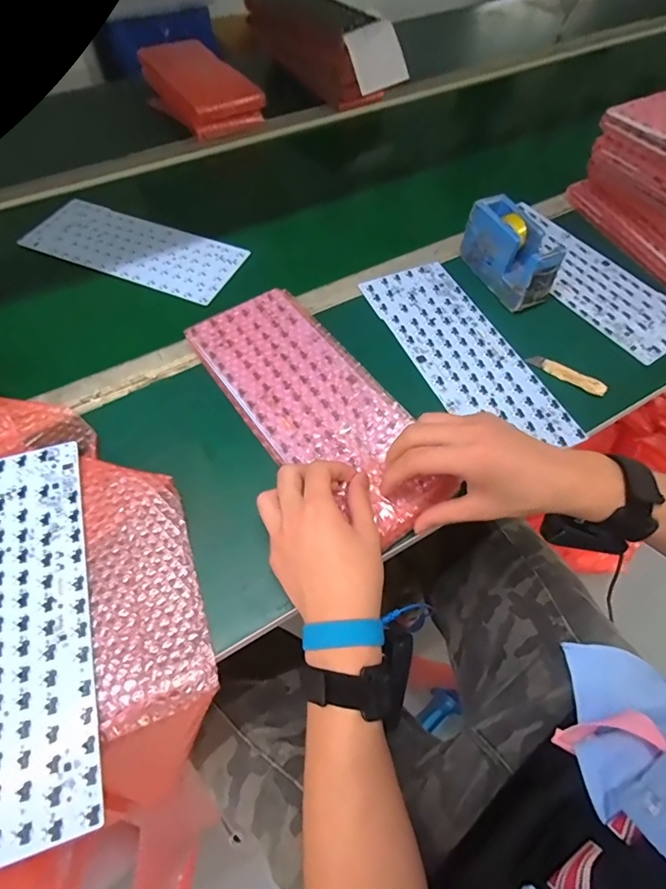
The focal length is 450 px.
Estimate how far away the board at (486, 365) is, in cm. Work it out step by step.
Opposite edges: (407, 269), (556, 445)
Actual size across the view ≈ 27.6 cm
Size in the image = √((556 − 407)² + (445 − 269)²) = 231 px
Distance = focal length × actual size ÷ size in the image = 450 × 27.6 ÷ 231 = 53.8 cm
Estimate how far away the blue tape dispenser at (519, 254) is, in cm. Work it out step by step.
Opposite edges: (469, 213), (550, 290)
Actual size across the view ≈ 14.3 cm
Size in the image = √((550 − 469)² + (290 − 213)²) = 112 px
Distance = focal length × actual size ÷ size in the image = 450 × 14.3 ÷ 112 = 57.5 cm
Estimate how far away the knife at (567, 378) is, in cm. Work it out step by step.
Opposite edges: (528, 358), (606, 392)
Actual size across the view ≈ 9.9 cm
Size in the image = √((606 − 528)² + (392 − 358)²) = 85 px
Distance = focal length × actual size ÷ size in the image = 450 × 9.9 ÷ 85 = 52.4 cm
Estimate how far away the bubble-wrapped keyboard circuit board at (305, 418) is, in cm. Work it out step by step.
Opposite edges: (206, 319), (409, 531)
Actual size across the view ≈ 30.9 cm
Size in the image = √((409 − 206)² + (531 − 319)²) = 294 px
Distance = focal length × actual size ÷ size in the image = 450 × 30.9 ÷ 294 = 47.3 cm
